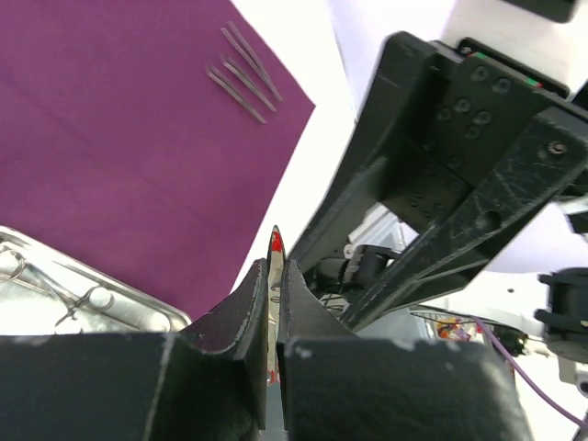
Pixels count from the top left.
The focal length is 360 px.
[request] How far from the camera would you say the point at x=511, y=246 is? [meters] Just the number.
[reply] 0.709
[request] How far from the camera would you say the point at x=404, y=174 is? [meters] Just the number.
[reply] 0.195
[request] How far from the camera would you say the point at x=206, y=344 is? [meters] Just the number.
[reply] 0.067
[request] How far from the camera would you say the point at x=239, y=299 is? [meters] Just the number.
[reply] 0.099
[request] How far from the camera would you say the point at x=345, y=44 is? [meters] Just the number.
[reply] 0.728
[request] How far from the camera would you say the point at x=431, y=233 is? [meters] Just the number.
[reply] 0.153
